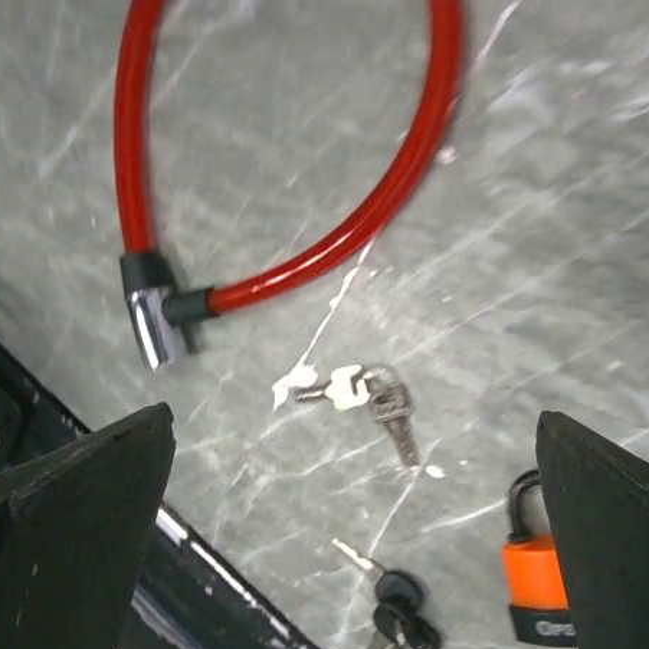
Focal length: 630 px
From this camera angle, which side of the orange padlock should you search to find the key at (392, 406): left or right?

left

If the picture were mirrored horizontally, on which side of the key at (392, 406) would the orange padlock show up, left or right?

left

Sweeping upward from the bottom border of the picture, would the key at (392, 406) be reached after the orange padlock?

yes

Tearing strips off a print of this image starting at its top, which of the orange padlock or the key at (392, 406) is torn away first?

the key

